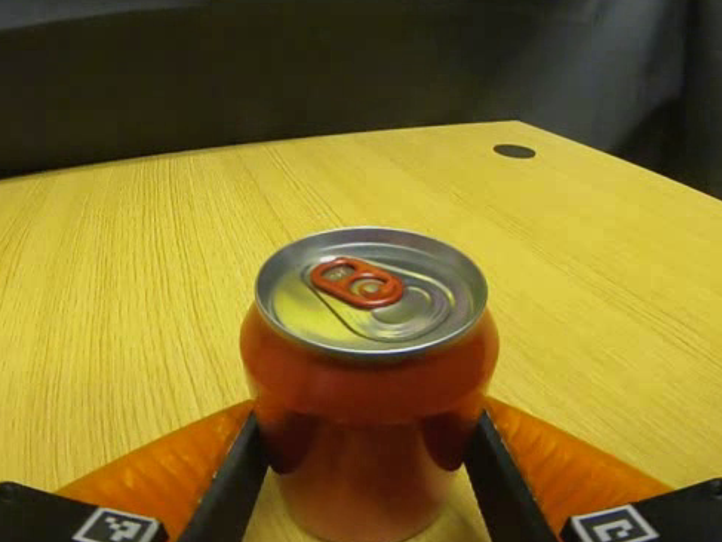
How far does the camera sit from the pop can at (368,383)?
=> 0.093 meters
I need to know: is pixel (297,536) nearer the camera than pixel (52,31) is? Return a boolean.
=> true
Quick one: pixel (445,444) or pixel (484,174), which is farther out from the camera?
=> pixel (484,174)
